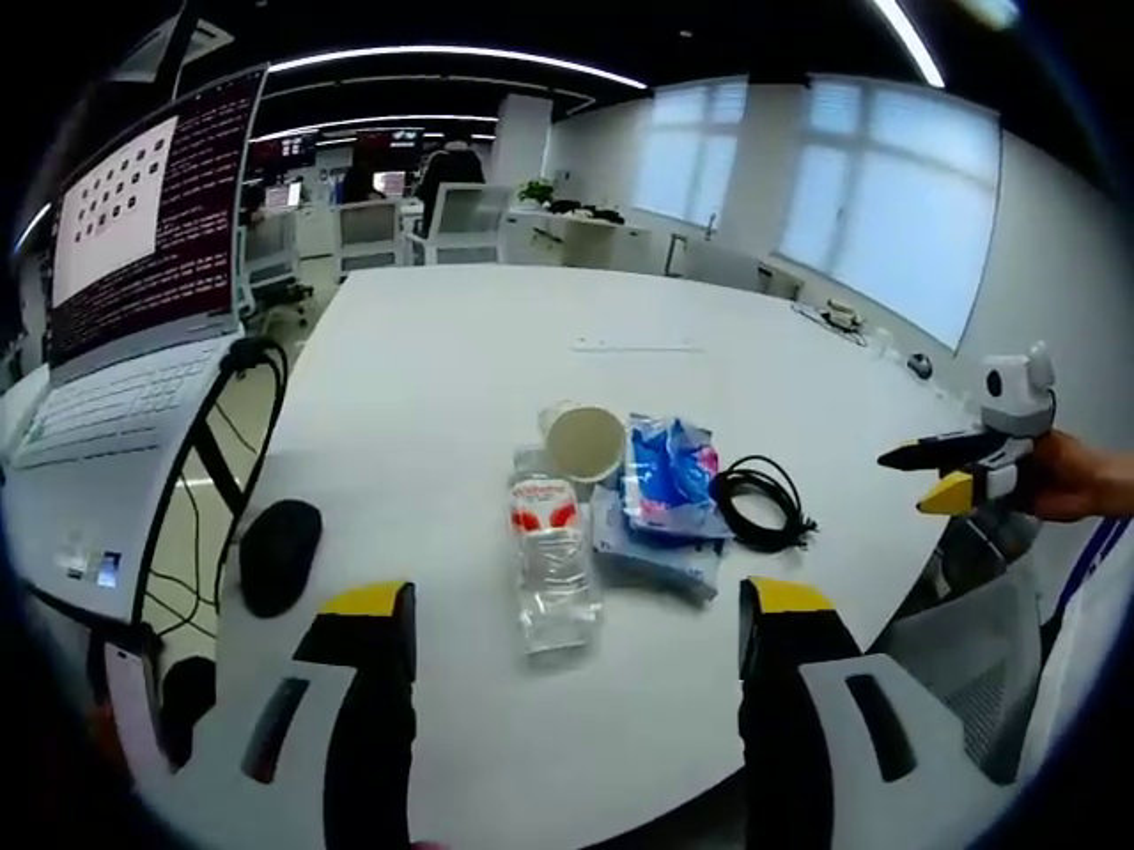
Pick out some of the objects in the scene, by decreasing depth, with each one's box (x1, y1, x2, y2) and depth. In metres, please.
1. green potted plant: [517, 177, 555, 209], 3.249 m
2. gray office chair: [331, 200, 404, 280], 1.878 m
3. gray office chair: [406, 184, 516, 266], 1.779 m
4. gray office chair: [682, 239, 765, 292], 1.641 m
5. coiled black cable: [709, 455, 819, 552], 0.370 m
6. blue plastic packet: [622, 414, 732, 542], 0.338 m
7. white paper cup: [539, 402, 625, 483], 0.317 m
8. clear plastic bottle: [510, 448, 601, 653], 0.224 m

